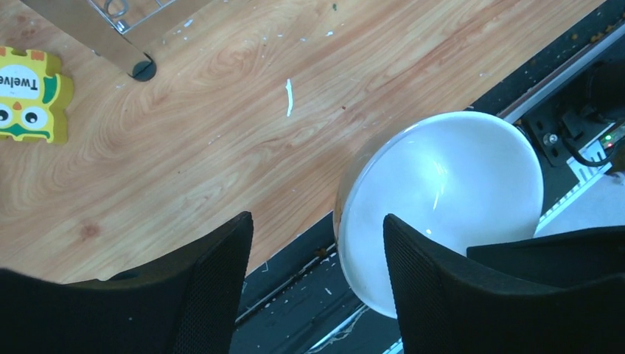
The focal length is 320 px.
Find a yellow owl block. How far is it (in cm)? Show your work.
Location: (35, 88)
Opposite edges: (36, 51), (36, 140)
Apparent span = 140 - 51 = 89 px
Real span ≈ 6.7 cm
Depth = focal length · real span / apparent span = 320 · 6.7 / 89 = 24.1 cm
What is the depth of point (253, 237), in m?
0.295
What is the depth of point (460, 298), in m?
0.070
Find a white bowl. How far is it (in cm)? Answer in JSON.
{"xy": [448, 173], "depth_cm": 19.0}
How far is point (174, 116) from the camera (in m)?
0.275
